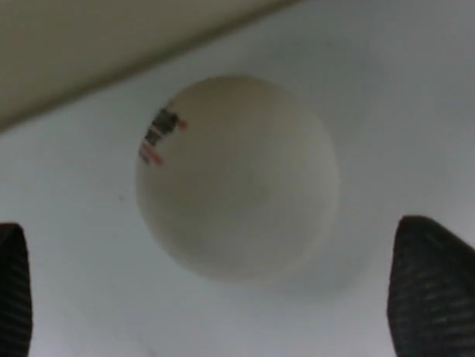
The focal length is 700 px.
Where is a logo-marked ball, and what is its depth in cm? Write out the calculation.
Location: (236, 178)
Edge pixels: (237, 75), (237, 282)
Size in pixels = 282 − 75 = 207 px
Physical size ≈ 3.8 cm
Depth = focal length × physical size ÷ size in pixels = 700 × 3.8 ÷ 207 = 12.9 cm
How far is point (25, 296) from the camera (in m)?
0.11
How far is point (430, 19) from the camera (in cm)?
16.3
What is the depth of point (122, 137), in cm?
15.9
